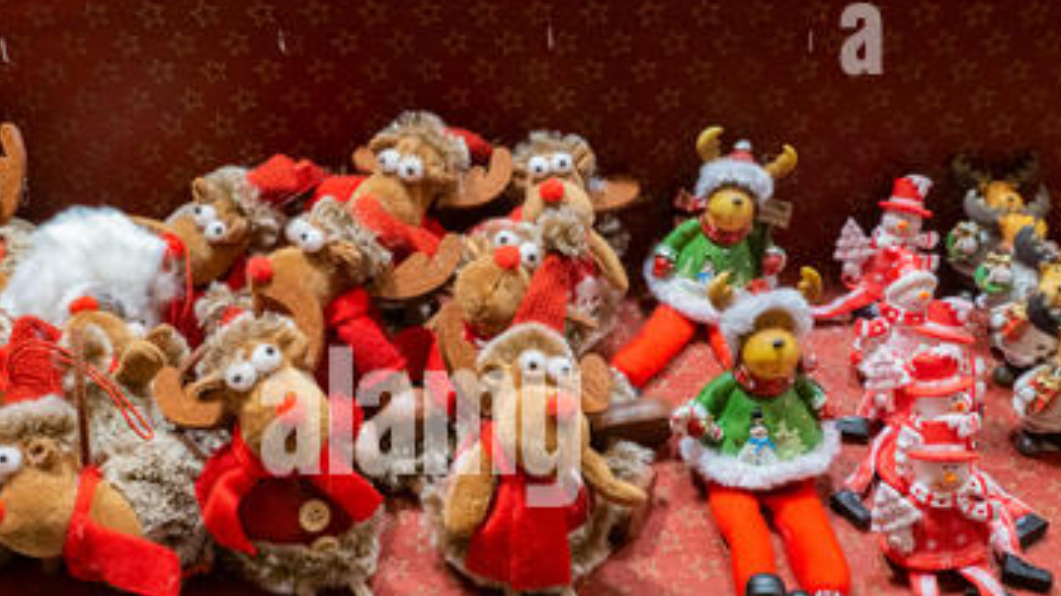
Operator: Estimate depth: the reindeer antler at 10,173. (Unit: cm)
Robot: 95.0 centimeters
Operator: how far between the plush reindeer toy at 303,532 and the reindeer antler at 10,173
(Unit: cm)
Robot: 28.1 centimeters
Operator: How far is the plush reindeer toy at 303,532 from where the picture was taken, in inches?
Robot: 32.1 inches
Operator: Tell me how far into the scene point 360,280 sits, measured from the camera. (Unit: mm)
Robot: 868 millimeters
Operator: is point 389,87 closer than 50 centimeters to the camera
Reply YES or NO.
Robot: NO
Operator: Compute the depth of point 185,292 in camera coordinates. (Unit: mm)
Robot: 931 millimeters
